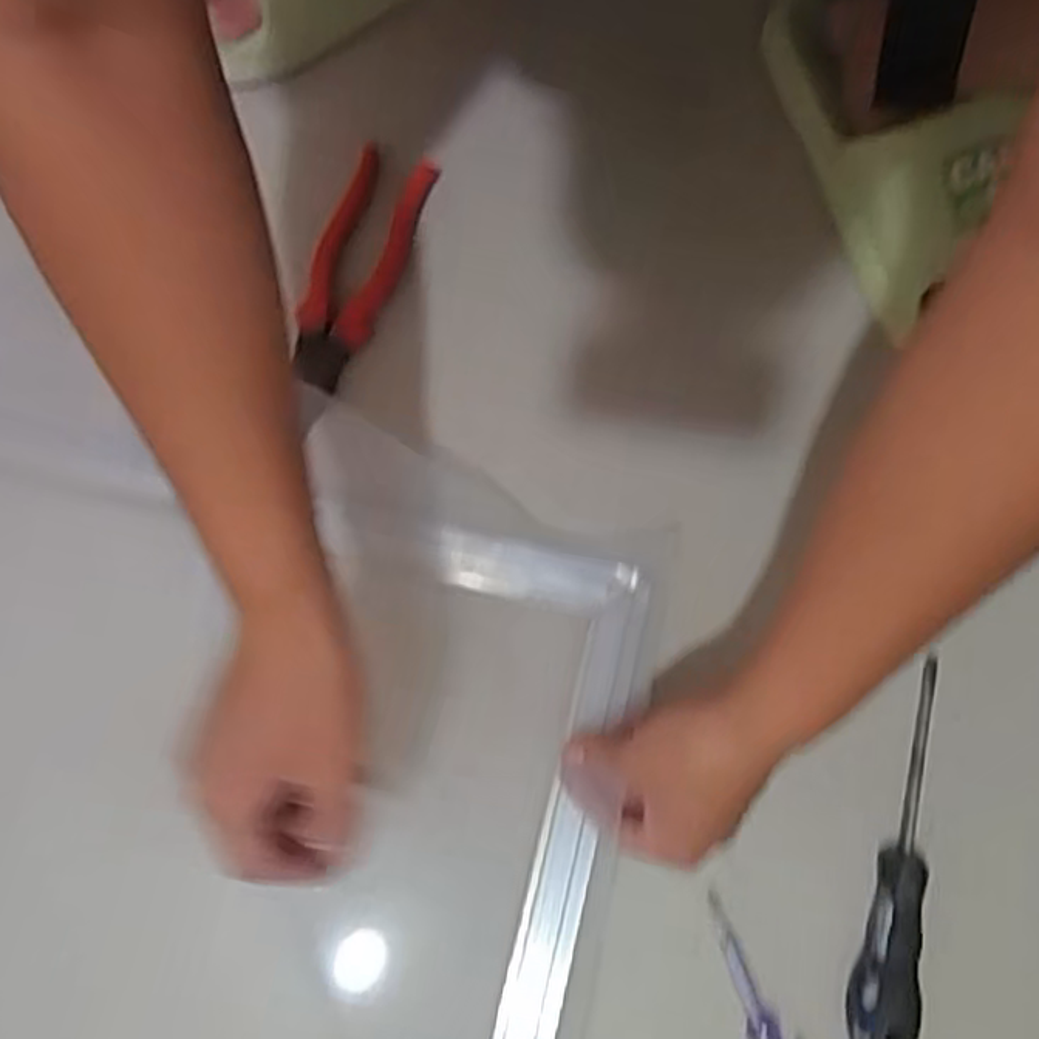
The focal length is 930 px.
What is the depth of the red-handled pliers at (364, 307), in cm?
57.3
